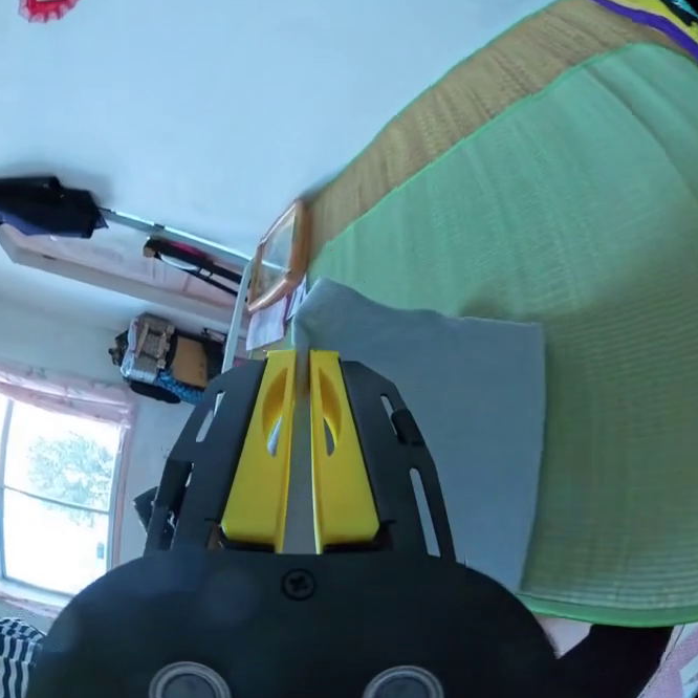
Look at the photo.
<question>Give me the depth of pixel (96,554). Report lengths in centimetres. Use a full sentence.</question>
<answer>The estimated depth of pixel (96,554) from the camera is 242.0 cm.</answer>
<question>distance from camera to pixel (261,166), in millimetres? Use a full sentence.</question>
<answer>In camera coordinates, pixel (261,166) has a depth of 1082 mm.</answer>
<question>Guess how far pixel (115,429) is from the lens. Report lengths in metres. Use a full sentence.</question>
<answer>The range from the camera to pixel (115,429) is 2.884 m.</answer>
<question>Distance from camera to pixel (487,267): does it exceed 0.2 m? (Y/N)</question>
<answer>Y</answer>
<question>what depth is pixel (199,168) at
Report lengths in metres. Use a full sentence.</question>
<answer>Along the camera's viewing axis, pixel (199,168) is 1.063 m out.</answer>
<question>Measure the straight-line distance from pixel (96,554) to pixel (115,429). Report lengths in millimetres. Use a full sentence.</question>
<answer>The vector from pixel (96,554) to pixel (115,429) has a length of 1906 mm.</answer>
